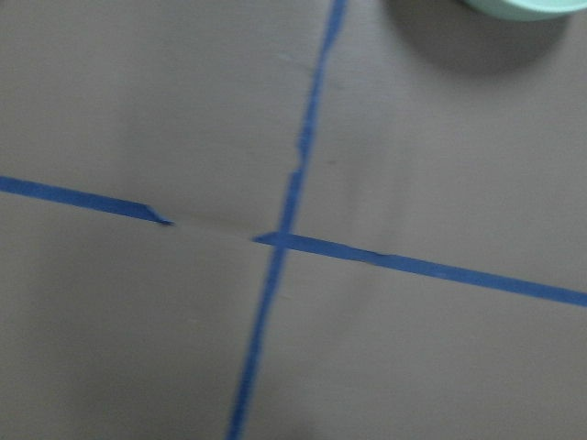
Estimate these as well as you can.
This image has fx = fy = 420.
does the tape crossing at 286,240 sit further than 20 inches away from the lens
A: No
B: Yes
A
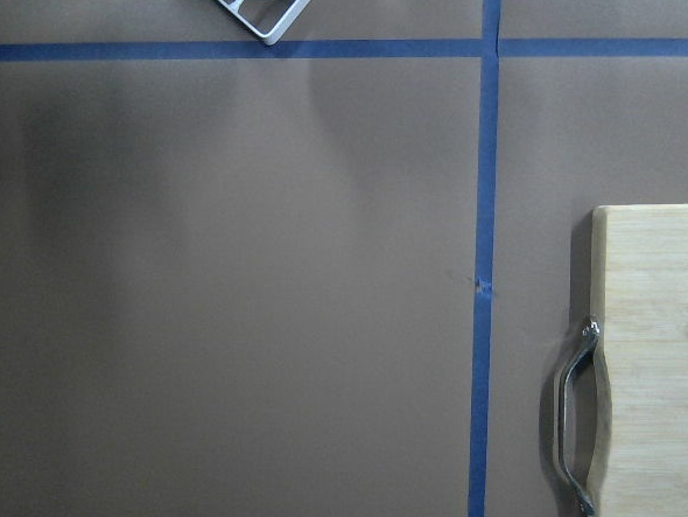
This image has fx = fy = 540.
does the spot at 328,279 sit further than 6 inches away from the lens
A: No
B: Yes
B
